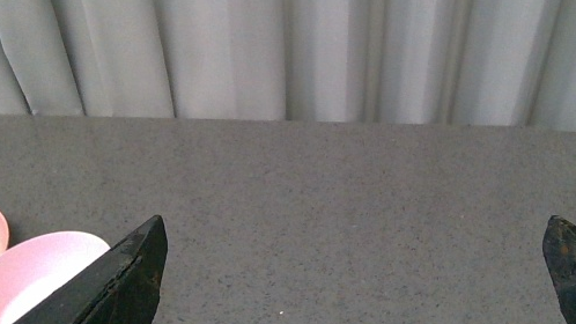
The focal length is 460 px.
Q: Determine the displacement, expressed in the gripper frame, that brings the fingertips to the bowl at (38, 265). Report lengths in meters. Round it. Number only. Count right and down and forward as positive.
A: (-0.26, 0.26, 0.23)
